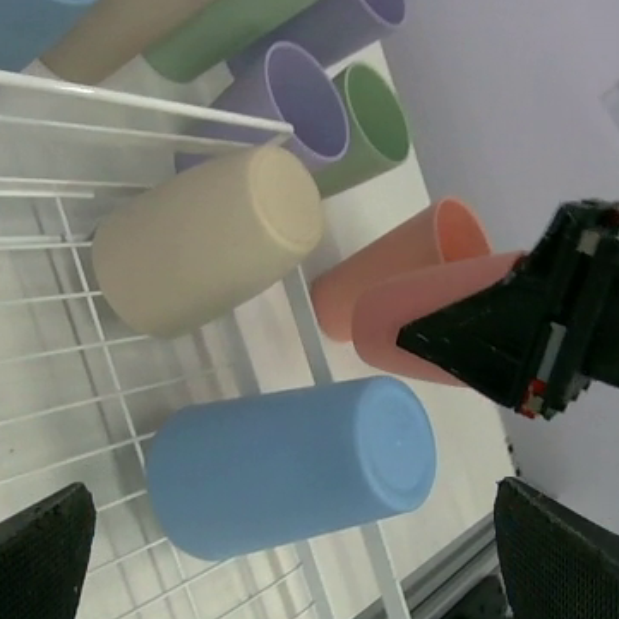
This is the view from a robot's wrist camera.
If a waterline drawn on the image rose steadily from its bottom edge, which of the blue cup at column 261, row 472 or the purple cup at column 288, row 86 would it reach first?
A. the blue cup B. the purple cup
A.
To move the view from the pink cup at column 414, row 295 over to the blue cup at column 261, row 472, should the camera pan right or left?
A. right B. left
B.
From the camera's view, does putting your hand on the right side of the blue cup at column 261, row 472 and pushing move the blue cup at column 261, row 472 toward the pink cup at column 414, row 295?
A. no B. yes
A.
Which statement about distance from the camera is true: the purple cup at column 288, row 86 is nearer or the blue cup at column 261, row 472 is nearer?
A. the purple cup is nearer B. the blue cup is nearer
B.
